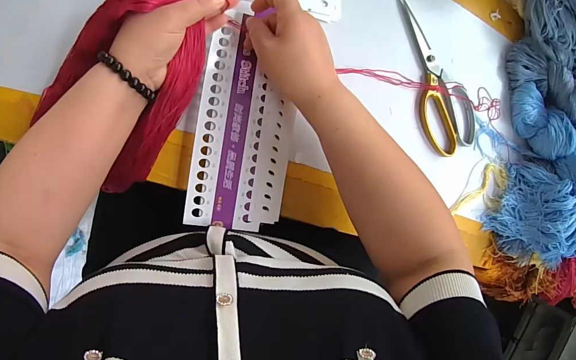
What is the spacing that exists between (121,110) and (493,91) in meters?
0.52

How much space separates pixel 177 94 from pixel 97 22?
0.11m

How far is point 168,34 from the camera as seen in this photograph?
279 mm

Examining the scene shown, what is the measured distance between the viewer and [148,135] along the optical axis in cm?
33.1

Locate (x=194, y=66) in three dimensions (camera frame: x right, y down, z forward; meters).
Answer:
(-0.086, -0.110, 0.322)

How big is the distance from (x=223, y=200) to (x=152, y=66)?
168 mm

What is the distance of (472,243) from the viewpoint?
49.8 centimetres

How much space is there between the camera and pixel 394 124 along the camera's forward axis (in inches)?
17.55

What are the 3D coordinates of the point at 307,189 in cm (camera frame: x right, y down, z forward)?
(2.3, 1.1, 42.2)

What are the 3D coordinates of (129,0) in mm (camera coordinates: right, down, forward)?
(-129, -157, 258)

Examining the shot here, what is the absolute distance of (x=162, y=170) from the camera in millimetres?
383

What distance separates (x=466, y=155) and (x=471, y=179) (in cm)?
3.7

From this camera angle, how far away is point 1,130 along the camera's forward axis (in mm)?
325

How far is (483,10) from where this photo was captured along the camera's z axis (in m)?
0.48

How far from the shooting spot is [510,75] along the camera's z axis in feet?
1.62

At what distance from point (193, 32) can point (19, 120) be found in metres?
0.24

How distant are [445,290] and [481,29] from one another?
1.400ft

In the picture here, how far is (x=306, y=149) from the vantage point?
1.378 ft
